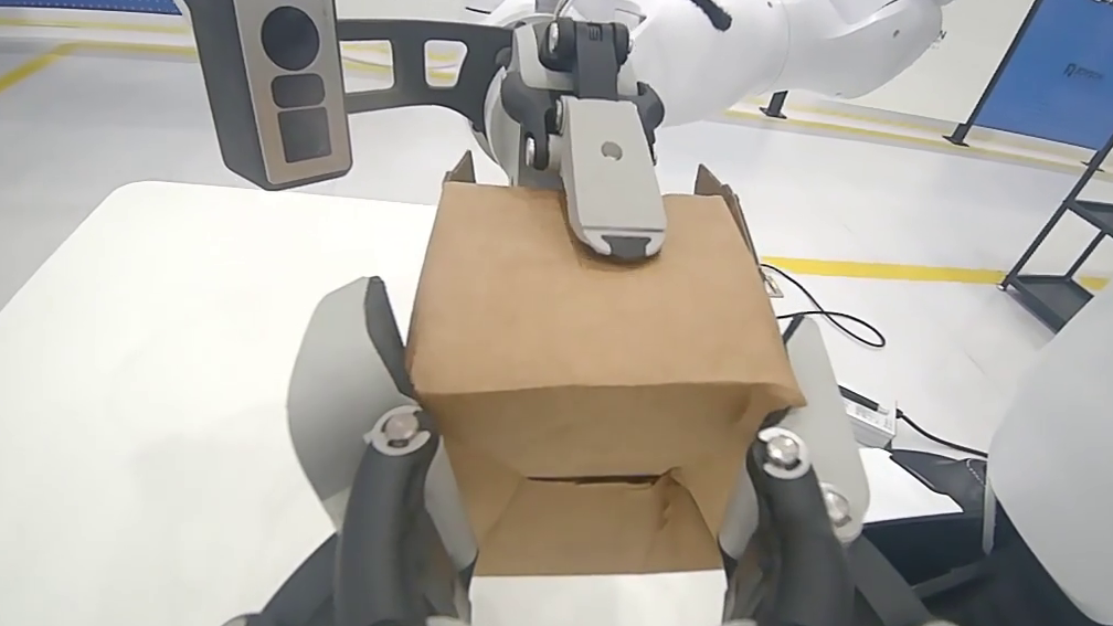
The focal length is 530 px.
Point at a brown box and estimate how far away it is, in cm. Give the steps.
Position in the image: (593, 326)
Edges: (407, 373), (793, 373)
Apparent size = 793 - 407 = 386 px
True size ~ 7.2 cm
Depth = focal length * true size / apparent size = 530 * 7.2 / 386 = 9.9 cm
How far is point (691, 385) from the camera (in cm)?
9.8
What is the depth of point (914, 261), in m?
2.074
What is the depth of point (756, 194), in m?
2.292
